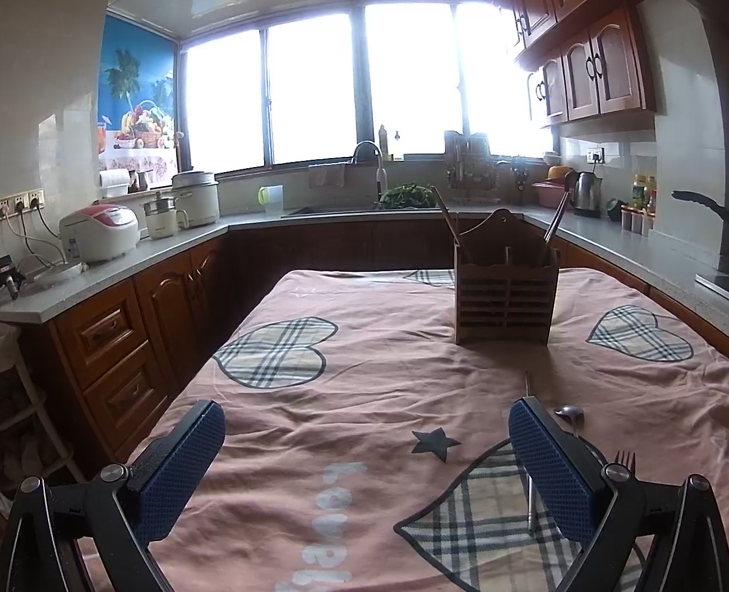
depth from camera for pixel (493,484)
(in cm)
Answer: It's roughly 24.1 centimetres from the lens.
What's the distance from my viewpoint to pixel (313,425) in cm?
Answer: Pixel (313,425) sits about 32.3 centimetres away.
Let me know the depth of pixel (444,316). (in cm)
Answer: Pixel (444,316) sits about 55.7 centimetres away.
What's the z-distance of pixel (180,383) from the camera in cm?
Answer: That's 119.0 centimetres.
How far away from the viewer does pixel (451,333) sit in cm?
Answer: It's about 50.2 centimetres away.
